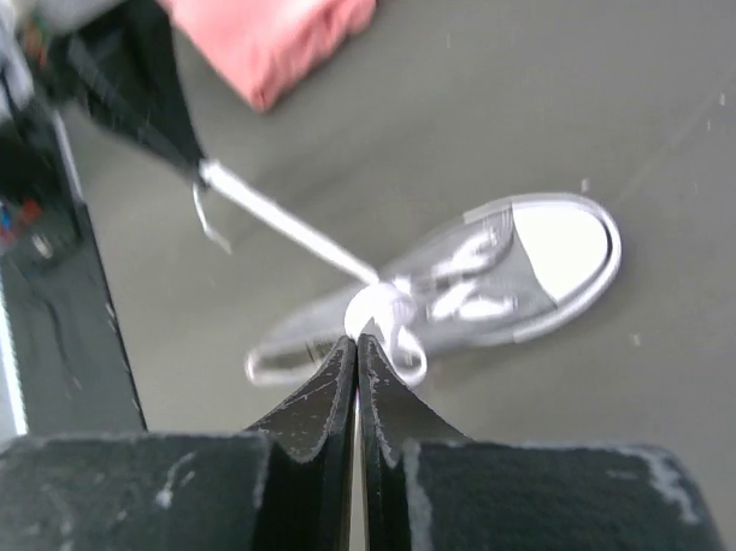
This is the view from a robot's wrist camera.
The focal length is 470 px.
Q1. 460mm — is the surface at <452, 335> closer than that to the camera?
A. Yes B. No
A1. A. Yes

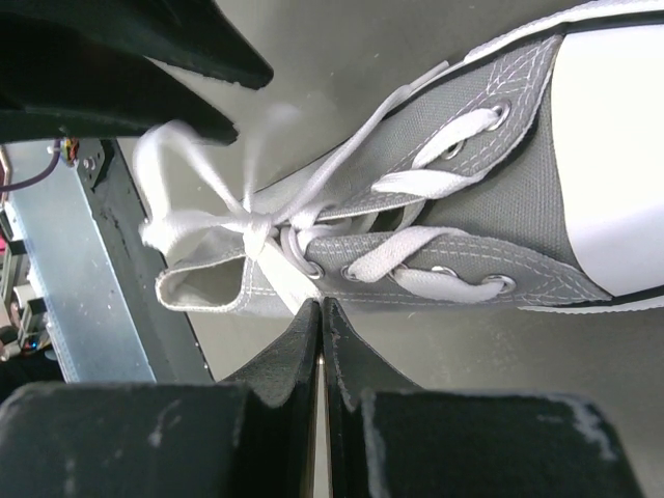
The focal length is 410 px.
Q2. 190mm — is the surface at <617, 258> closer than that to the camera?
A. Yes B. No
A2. A. Yes

